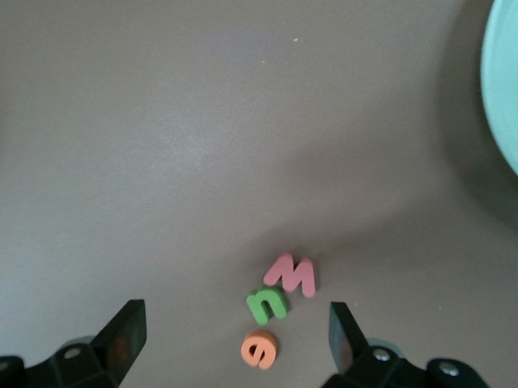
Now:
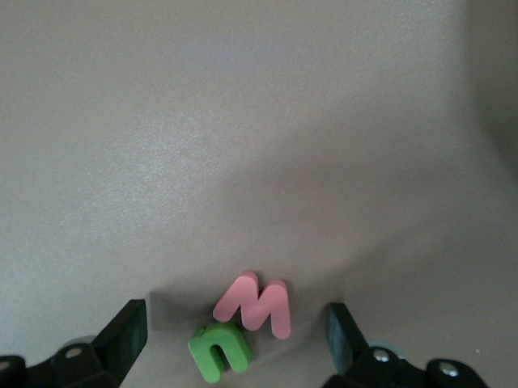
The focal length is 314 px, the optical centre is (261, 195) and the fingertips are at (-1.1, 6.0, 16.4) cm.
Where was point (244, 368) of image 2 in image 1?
[284, 315]
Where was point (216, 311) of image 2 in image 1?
[265, 278]
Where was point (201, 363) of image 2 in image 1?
[255, 312]
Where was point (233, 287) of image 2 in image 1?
[277, 262]
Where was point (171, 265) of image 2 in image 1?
[226, 237]
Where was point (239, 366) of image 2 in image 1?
[280, 314]
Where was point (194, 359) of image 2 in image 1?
[250, 309]
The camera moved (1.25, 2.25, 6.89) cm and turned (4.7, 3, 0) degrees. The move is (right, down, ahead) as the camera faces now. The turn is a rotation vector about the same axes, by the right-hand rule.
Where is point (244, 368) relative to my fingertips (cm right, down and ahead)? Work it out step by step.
Match in image 1: (284, 315)
Lens distortion: small
Without the rotation = (284, 315) rotated by (-4.7, -3, 0) degrees = (268, 345)
Parallax in x = 268 - 244 = 24 px
Pixels from centre = 268 - 261 = 7 px
Depth = (focal length * move right - pixels from centre * move ahead) / parallax = (314 * 1.25 - 7 * 6.89) / 24 = (392.5 - 48.23) / 24 = 344.27 / 24 = 14.3 cm
Right of the camera = (x - centre x) * depth / focal length = (244 - 261) * 14.3 / 314 = -0.8 cm
Down from the camera = (y - centre y) * depth / focal length = (368 - 195) * 14.3 / 314 = 7.9 cm
Offset = (right, down, depth) - fingertips = (-0.8, 7.9, 14.3) - (-1.1, 6.0, 16.4) = (0.3, 1.9, -2.1) cm
Between the fingers? maybe
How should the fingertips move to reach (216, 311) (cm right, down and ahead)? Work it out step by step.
Match in image 1: (265, 278)
Lens distortion: small
Without the rotation = (265, 278) rotated by (-4.7, -3, 0) degrees = (248, 306)
Parallax in x = 248 - 216 = 32 px
Pixels from centre = 248 - 261 = -13 px
Depth = (focal length * move right - pixels from centre * move ahead) / parallax = (314 * 1.25 - (-13) * 6.89) / 32 = (392.5 - (-89.57)) / 32 = 482.07 / 32 = 15.1 cm
Right of the camera = (x - centre x) * depth / focal length = (216 - 261) * 15.1 / 314 = -2.2 cm
Down from the camera = (y - centre y) * depth / focal length = (311 - 195) * 15.1 / 314 = 5.6 cm
Offset = (right, down, depth) - fingertips = (-2.2, 5.6, 15.1) - (-1.1, 6.0, 16.4) = (-1.1, -0.4, -1.3) cm
Between the fingers? yes
